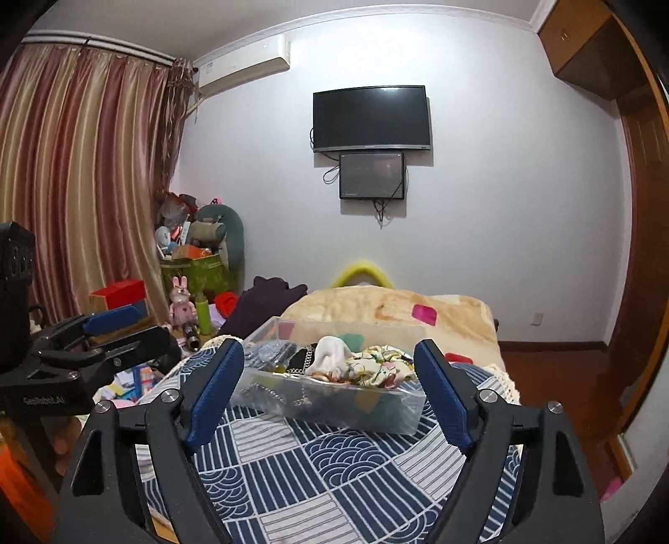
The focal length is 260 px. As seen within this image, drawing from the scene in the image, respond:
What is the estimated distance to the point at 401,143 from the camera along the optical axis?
4.329 feet

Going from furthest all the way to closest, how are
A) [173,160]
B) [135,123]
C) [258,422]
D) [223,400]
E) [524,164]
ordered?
[173,160] > [135,123] > [524,164] > [258,422] > [223,400]

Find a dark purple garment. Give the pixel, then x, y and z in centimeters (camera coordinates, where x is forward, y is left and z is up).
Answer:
(268,297), at (94.5, 22.0, -7.3)

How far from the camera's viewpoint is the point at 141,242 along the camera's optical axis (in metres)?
1.491

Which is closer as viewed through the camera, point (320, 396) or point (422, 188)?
point (320, 396)

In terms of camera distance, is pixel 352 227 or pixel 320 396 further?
pixel 352 227

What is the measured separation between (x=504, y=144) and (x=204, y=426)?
70.52 inches

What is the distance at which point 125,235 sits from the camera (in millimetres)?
1402

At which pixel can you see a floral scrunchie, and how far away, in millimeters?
[381,362], 256 millimeters

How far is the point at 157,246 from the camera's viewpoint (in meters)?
1.630

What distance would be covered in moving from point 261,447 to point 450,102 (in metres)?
1.799

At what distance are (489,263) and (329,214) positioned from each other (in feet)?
3.548

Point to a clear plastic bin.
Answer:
[376,412]

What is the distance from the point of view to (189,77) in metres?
1.569

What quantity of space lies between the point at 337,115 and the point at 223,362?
1.665 meters

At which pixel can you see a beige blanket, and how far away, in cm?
(397, 306), 82.6 cm

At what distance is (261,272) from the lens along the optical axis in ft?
6.269

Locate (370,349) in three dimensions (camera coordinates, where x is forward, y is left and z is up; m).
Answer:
(0.303, -0.053, -0.086)

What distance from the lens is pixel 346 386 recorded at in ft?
0.817

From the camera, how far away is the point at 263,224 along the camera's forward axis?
180.2 cm

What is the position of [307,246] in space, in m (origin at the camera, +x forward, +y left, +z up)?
(1.746, 0.137, 0.212)
